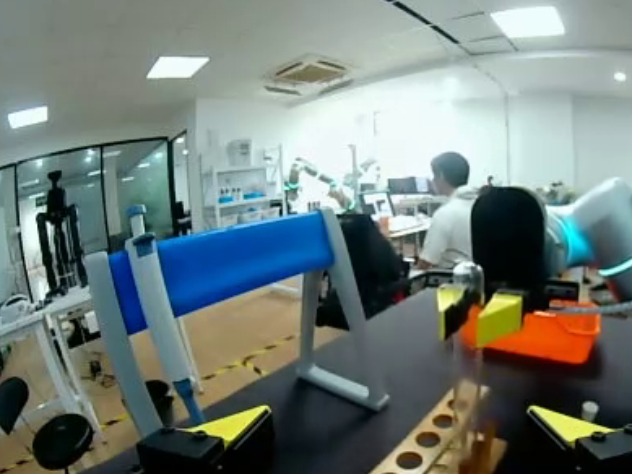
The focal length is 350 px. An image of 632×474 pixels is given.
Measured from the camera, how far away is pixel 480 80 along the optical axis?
156.53 inches

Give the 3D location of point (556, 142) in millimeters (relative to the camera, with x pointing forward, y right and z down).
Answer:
(4024, 3368, -1545)

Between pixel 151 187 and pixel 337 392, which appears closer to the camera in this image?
pixel 337 392

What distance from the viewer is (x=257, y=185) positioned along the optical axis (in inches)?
198.59

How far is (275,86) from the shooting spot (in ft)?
14.87

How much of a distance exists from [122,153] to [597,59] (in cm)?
664.3

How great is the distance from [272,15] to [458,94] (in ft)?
11.35

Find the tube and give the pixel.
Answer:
(470,369)

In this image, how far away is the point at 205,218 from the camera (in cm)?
480.5

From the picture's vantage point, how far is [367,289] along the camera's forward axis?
1451 millimetres

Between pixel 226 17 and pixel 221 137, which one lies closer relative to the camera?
pixel 226 17

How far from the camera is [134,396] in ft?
0.77

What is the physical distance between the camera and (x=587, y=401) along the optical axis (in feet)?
1.07

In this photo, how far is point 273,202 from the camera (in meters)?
5.17

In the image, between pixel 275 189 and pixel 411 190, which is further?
pixel 411 190

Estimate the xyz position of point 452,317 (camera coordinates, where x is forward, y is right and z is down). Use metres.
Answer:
(0.205, 0.087, 0.051)

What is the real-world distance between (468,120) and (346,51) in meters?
2.61

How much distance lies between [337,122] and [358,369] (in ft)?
19.93
